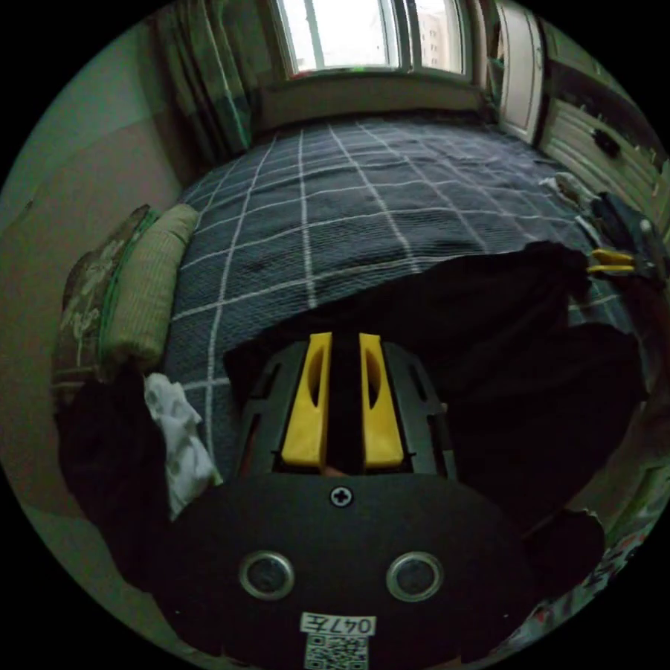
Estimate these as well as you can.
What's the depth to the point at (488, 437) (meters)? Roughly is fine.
approx. 0.20 m
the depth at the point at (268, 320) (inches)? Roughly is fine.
approx. 14 in
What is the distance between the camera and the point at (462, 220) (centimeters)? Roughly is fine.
approx. 42 cm
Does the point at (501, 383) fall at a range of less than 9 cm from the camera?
no
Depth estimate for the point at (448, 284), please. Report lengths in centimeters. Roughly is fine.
approx. 32 cm
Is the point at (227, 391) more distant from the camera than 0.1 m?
yes
